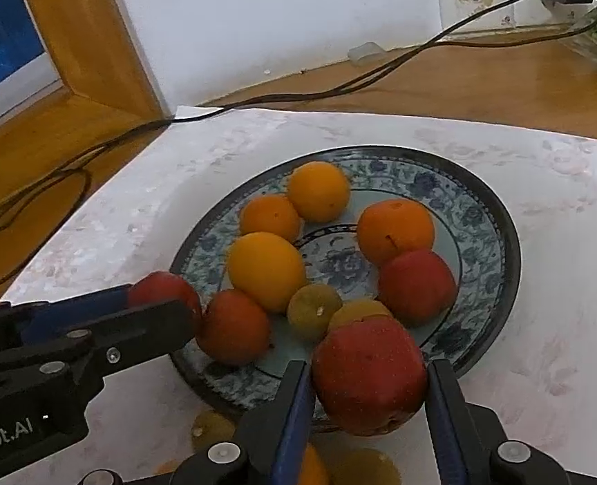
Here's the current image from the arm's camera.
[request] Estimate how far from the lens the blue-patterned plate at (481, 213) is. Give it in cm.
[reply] About 19.7cm
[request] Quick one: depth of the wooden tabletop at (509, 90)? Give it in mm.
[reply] About 314mm
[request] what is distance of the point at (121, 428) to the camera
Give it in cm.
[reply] About 18.3cm
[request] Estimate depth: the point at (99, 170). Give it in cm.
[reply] About 42.9cm
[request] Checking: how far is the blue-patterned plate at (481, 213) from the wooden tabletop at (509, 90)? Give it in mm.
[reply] About 186mm
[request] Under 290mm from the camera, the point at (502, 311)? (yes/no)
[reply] Yes
